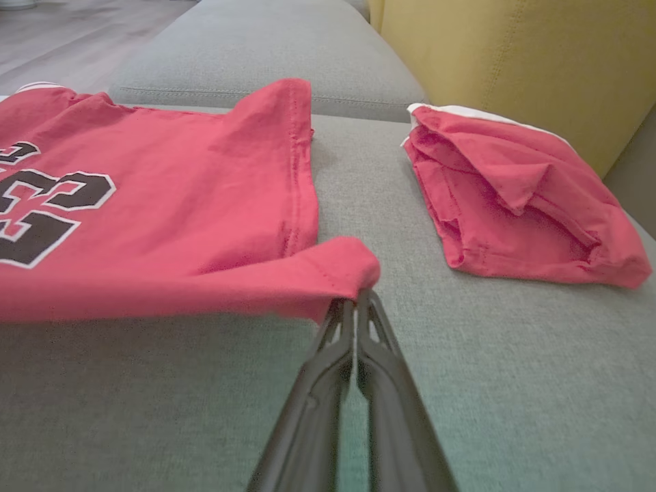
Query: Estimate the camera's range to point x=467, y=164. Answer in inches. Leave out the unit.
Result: 9.5
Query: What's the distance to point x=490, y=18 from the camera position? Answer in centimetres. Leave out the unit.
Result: 48.9
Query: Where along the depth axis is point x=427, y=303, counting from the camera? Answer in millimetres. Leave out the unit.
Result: 188
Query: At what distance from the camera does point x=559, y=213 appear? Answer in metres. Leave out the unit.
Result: 0.204
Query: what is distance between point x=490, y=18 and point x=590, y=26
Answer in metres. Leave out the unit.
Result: 0.132
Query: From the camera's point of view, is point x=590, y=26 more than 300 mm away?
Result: Yes
